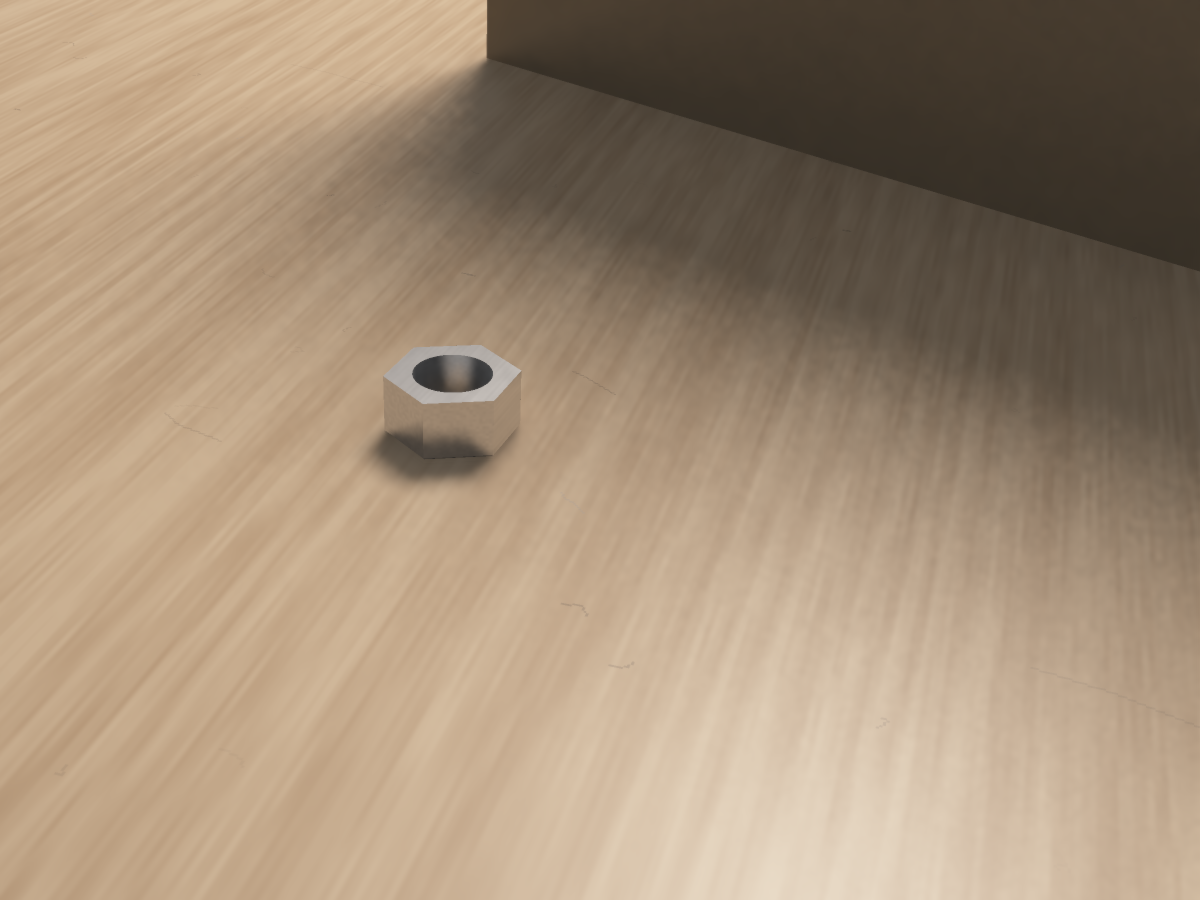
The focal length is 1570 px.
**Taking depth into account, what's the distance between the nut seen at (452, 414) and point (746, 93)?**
Just about 0.170 m.

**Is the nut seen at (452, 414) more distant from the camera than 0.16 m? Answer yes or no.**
Yes.

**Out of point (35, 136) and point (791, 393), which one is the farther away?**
That would be point (35, 136).

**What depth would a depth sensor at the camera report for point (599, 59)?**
Roughly 0.408 m from the viewpoint.

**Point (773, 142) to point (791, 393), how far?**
It comes to 0.128 m.

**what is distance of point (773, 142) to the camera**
0.383 m.

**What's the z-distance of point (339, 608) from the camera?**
About 0.215 m from the camera.

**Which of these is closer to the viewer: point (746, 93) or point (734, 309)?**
Point (734, 309) is nearer.

